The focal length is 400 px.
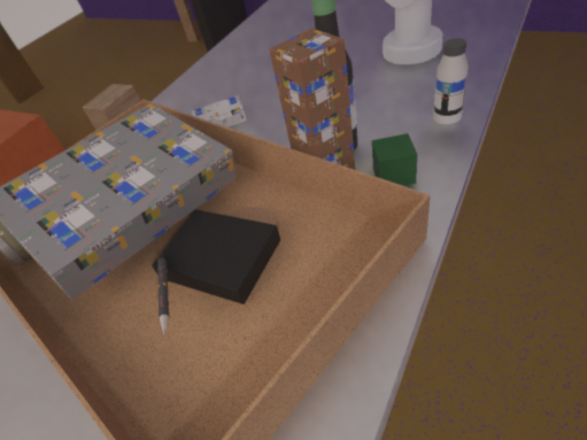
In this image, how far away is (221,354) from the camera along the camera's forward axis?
45.4 cm

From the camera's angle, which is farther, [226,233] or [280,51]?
[226,233]

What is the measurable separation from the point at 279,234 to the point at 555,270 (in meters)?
1.110

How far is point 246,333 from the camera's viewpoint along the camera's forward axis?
468mm

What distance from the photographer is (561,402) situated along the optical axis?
103.6cm

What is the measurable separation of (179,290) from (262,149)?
248 millimetres

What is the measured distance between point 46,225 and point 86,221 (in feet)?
0.166

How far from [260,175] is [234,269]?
228 mm

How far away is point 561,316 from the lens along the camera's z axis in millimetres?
1194

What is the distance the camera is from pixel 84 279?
0.484 metres

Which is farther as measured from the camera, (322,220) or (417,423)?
(417,423)

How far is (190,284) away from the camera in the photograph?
51.6 centimetres

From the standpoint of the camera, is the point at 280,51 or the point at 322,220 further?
the point at 322,220

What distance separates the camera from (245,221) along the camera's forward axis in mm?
552

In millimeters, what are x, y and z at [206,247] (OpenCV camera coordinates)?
(-118, 37, 530)

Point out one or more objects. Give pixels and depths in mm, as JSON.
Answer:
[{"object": "marker", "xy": [162, 291], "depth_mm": 456}, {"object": "block", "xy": [395, 159], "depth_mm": 567}, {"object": "box", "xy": [223, 113], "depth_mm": 808}]

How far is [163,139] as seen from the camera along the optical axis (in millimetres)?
609

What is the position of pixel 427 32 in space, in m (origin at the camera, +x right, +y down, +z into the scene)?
(0.260, -0.365, 0.830)
